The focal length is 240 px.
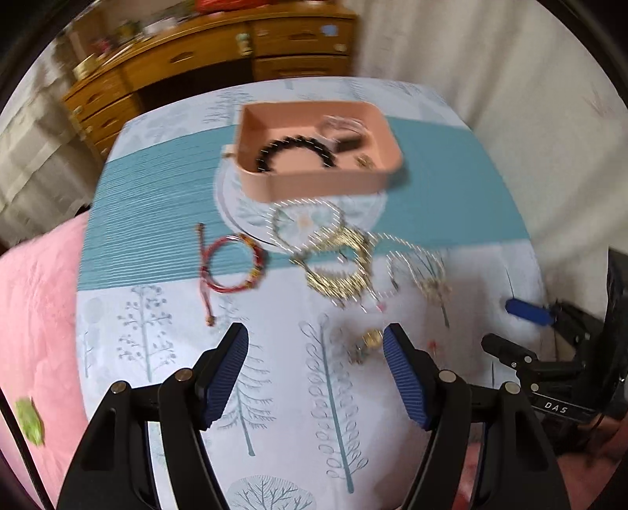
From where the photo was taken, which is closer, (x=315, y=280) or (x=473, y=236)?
(x=315, y=280)

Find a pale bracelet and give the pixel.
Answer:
(342,126)

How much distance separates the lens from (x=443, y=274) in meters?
0.235

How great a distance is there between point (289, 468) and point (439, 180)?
37.9cm

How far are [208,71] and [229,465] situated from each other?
1.047m

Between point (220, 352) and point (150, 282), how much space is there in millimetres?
195

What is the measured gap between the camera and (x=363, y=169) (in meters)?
0.219

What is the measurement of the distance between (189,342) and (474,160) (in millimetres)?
465

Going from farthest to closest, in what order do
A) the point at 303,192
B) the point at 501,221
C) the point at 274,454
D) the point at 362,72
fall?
the point at 362,72 > the point at 501,221 > the point at 303,192 > the point at 274,454

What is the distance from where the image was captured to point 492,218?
0.871 feet

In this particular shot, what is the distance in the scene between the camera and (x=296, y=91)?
1.090ft

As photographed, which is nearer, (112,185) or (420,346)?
(420,346)

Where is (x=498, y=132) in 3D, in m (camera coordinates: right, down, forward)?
(0.318, -0.229, 0.273)

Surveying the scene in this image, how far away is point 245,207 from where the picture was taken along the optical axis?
25.2 cm

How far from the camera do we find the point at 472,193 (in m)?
0.277

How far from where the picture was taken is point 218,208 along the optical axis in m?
0.251

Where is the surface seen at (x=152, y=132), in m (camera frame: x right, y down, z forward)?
(-0.276, -0.231, 0.300)

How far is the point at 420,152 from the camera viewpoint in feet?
0.966
